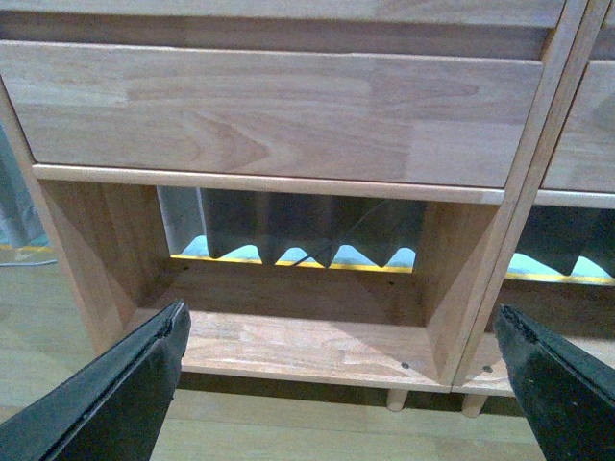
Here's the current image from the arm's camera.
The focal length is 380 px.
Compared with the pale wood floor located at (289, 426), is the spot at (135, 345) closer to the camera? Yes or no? Yes
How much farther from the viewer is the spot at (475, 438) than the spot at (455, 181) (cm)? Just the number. 25.3
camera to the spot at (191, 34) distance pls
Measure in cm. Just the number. 36.6
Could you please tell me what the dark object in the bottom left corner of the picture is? A black gripper finger
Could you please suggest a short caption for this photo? Wooden shelving unit seen between gripper fingers
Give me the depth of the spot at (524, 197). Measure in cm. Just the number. 42.9
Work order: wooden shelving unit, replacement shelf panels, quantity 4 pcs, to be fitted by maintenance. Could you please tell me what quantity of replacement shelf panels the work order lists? The work order lists 4 pcs of replacement shelf panels.
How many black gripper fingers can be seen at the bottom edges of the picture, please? Two
